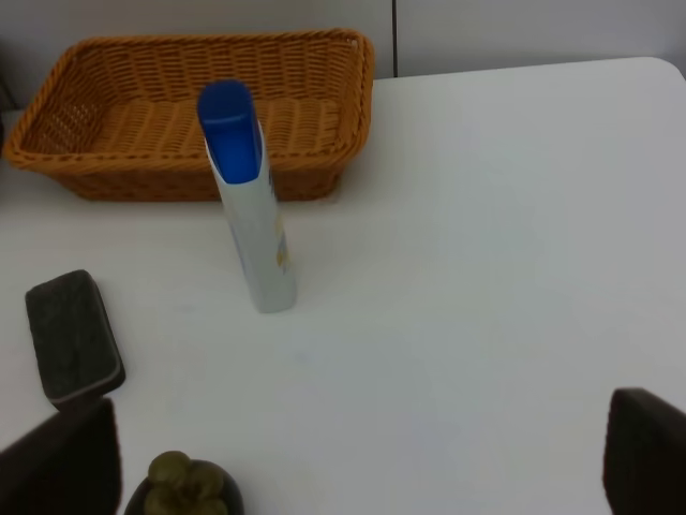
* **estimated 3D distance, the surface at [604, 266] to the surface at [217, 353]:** 28.4 cm.
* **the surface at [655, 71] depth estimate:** 63.3 cm.
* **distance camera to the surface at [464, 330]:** 44.8 cm.
